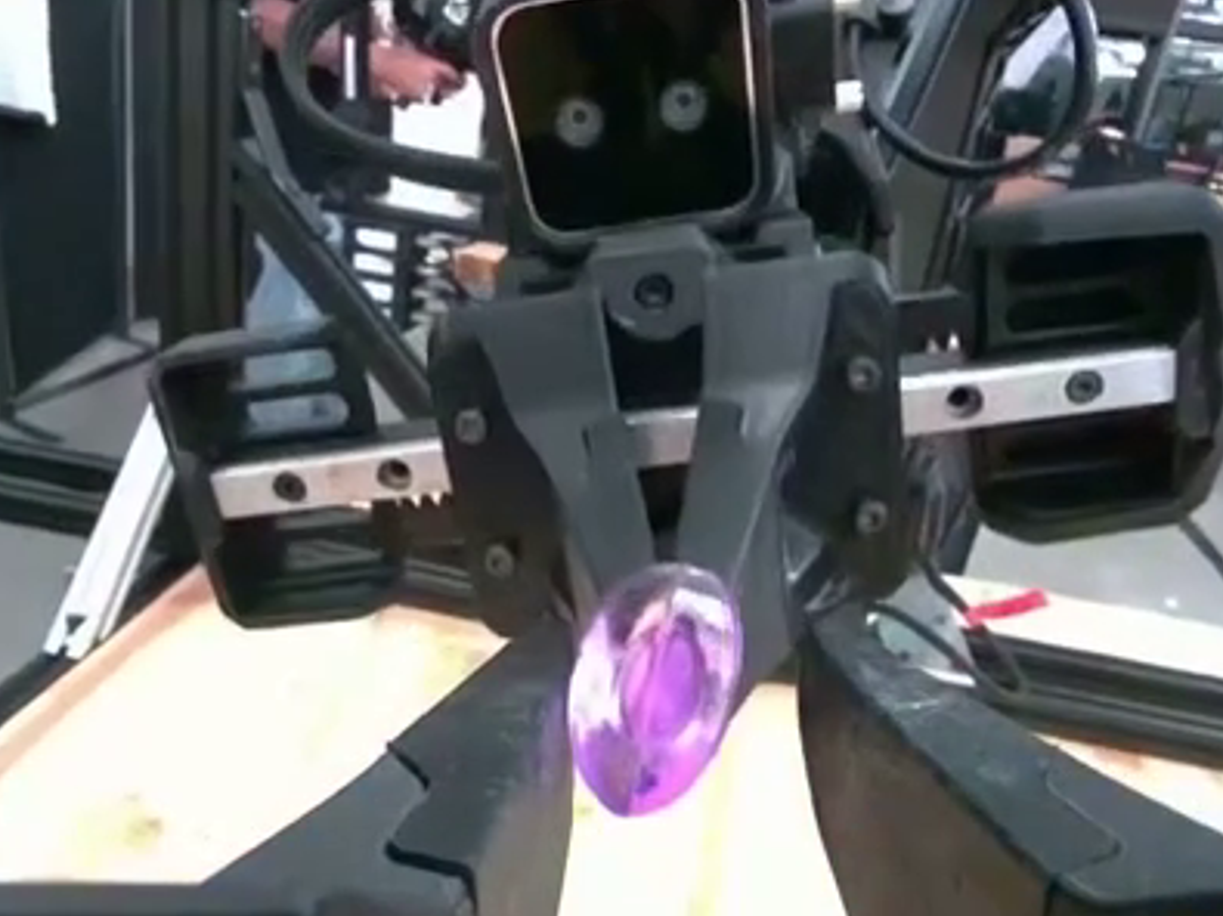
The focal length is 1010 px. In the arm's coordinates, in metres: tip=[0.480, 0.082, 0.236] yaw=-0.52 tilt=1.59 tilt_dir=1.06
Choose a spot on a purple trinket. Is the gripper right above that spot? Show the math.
Purple trinket: at (654, 685)
Going straight down, the gripper lands at: (713, 677)
Error right in the picture ≈ -0.008 m
Error up in the picture ≈ -0.010 m
Picture right, in the arm's axes = (cos(yaw), sin(yaw)) = (cos(-0.52), sin(-0.52)) = (0.868, -0.497)
Picture up, in the arm's axes = (-sin(yaw), cos(yaw)) = (0.497, 0.868)
Move = error right × picture right + error up × picture up = -0.008 × (0.868, -0.497) + (-0.010) × (0.497, 0.868) = (-0.012, -0.005) m
New position = tip + move = (0.480, 0.082) + (-0.012, -0.005) = (0.468, 0.077) m
Distance to move = √((-0.012)² + (-0.005)²) = 0.013 m
Lined up (within 0.02 m)? 0.013 < 0.02, so yes
